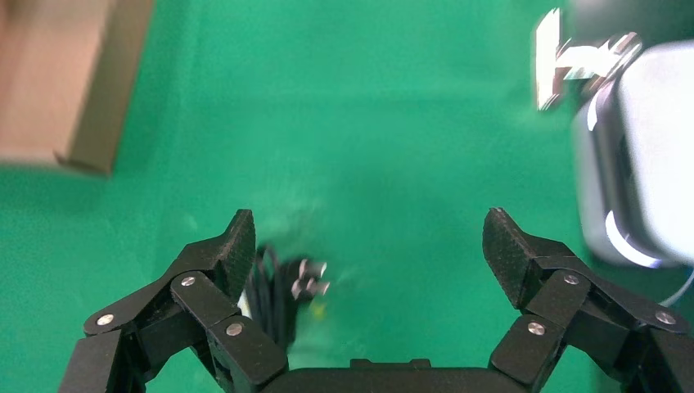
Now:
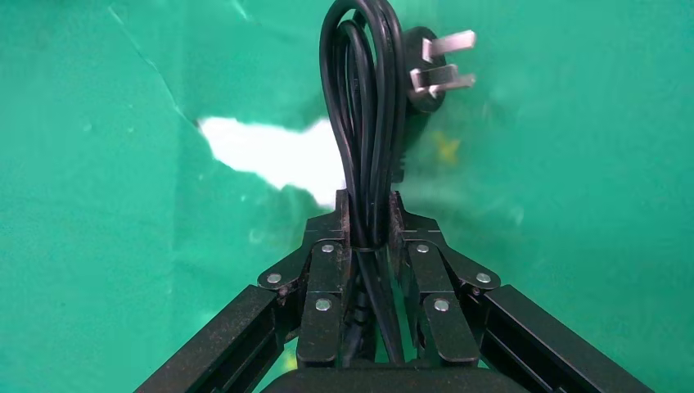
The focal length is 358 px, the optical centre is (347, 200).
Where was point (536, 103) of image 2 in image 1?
[367, 282]
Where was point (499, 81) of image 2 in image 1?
[346, 269]
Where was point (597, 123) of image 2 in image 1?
[400, 293]
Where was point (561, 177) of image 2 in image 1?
[384, 325]
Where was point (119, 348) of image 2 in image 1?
out of view
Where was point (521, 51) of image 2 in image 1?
[357, 252]
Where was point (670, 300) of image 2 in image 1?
out of view
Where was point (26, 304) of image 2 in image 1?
out of view
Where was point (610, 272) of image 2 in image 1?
out of view
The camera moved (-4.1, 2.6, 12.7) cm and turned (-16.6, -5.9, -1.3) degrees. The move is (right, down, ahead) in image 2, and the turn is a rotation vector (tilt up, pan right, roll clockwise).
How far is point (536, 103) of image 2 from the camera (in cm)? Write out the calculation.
Same point in image 1: (367, 282)
Lens distortion: small
Without the rotation = (367, 282) rotated by (16.6, 5.9, 1.3) degrees = (403, 178)
Disparity in x = 403 − 536 = -133 px
Pixels from centre = 403 − 347 = 56 px
Depth = (focal length × move right − pixels from centre × move ahead) / disparity = (358 × (-4.1) − 56 × 12.7) / (-133) = (-1467.8 − 711.2) / (-133) = -2179 / (-133) = 16.4 cm
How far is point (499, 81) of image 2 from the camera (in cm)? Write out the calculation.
Same point in image 1: (346, 269)
Lens distortion: small
Without the rotation = (346, 269) rotated by (16.6, 5.9, 1.3) degrees = (383, 165)
Disparity in x = 383 − 499 = -116 px
Pixels from centre = 383 − 347 = 36 px
Depth = (focal length × move right − pixels from centre × move ahead) / disparity = (358 × (-4.1) − 36 × 12.7) / (-116) = (-1467.8 − 457.2) / (-116) = -1925 / (-116) = 16.6 cm
